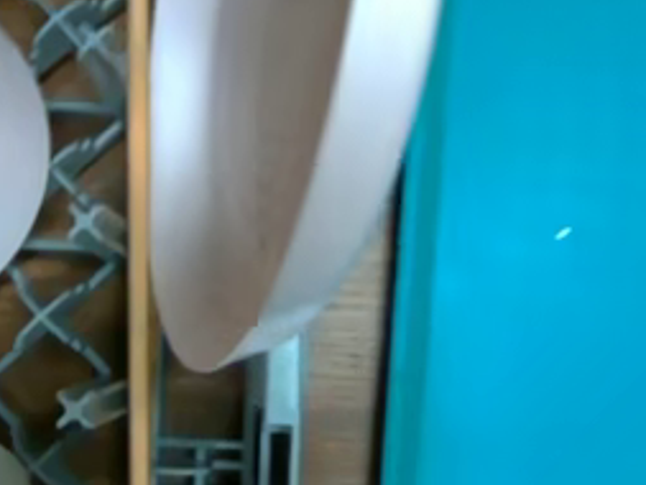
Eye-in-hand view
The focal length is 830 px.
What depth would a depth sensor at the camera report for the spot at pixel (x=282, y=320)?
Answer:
Somewhere near 16.6 cm.
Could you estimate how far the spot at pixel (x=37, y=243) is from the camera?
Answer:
Depth: 30.5 cm.
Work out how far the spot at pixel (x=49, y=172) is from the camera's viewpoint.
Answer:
Approximately 29.7 cm.
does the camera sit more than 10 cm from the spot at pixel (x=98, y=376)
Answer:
Yep.
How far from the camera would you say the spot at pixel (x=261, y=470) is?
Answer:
The depth is 23.0 cm.
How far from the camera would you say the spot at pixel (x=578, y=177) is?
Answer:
About 33.9 cm from the camera.
